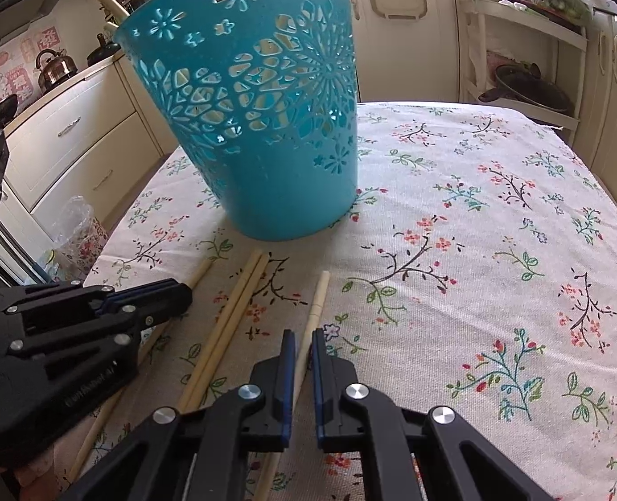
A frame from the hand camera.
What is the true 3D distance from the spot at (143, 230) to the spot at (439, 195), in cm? around 25.2 cm
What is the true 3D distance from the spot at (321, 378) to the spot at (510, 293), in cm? around 11.2 cm
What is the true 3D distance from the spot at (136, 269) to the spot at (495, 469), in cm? around 24.2 cm
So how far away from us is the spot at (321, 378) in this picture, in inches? around 3.3 in
